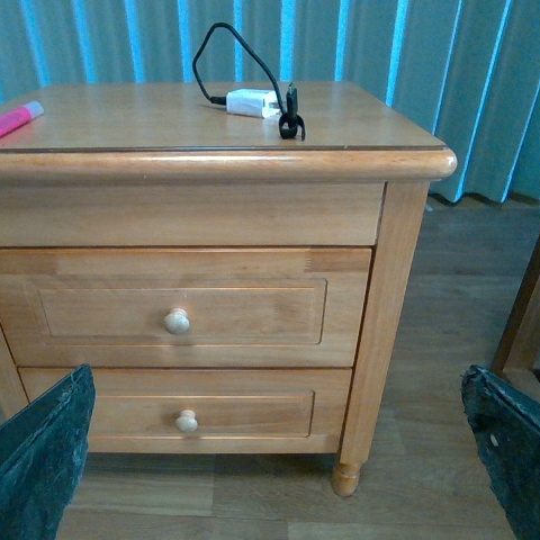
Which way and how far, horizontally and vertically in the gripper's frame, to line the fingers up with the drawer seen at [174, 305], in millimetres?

You'd move 67 millimetres left and 179 millimetres down.

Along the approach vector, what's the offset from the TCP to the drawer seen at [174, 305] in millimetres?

Looks like 295 millimetres.

